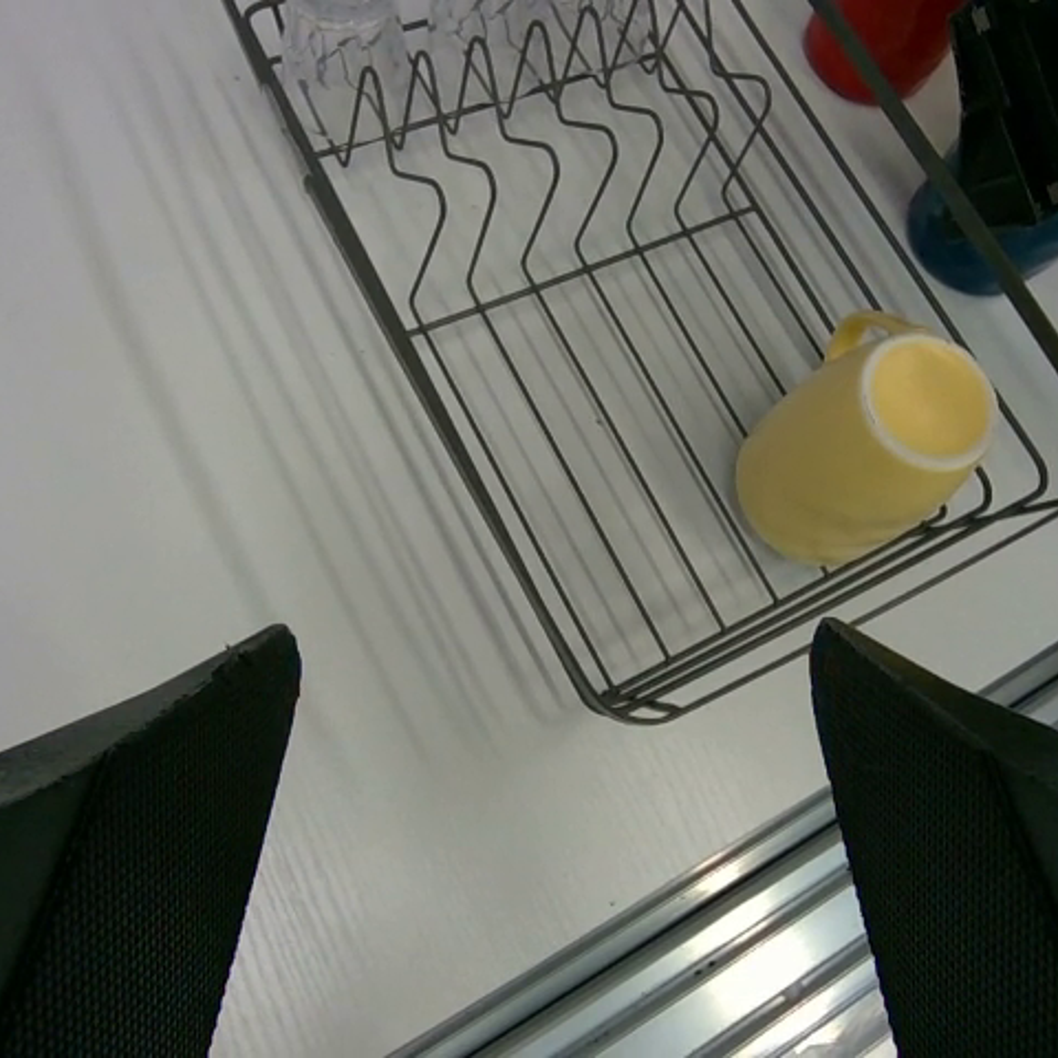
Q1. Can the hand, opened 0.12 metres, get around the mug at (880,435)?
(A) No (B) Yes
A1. (B) Yes

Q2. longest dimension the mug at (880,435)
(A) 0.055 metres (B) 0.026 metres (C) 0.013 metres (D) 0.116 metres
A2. (D) 0.116 metres

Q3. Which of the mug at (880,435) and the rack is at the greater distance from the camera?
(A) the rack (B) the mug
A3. (A) the rack

